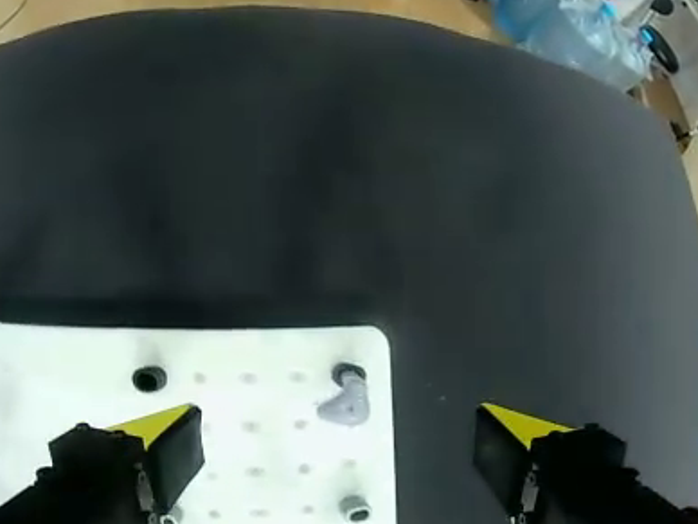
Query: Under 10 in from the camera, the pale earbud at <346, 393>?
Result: yes
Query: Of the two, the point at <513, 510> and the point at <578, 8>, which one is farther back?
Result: point at <578, 8>
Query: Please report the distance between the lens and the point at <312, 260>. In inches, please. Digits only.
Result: 6.6
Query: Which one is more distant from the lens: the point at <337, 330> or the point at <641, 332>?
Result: point at <641, 332>
